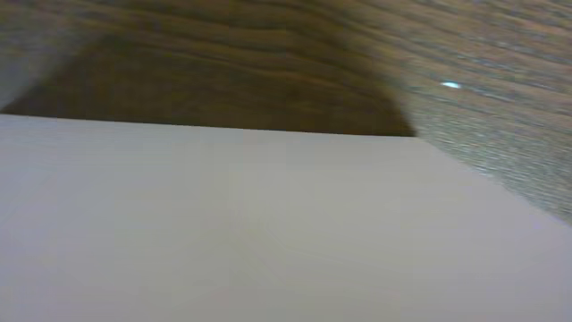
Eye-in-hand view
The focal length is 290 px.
Q: Where along the depth axis is point (325, 68), counting from the camera in inches?
A: 4.5
Q: What is the depth value of point (167, 22) in inches?
A: 4.4
Q: What's the depth of point (497, 32) in this frame in inches?
A: 4.2
Q: What depth would a depth sensor at the camera report for point (485, 55) in inches?
A: 4.3
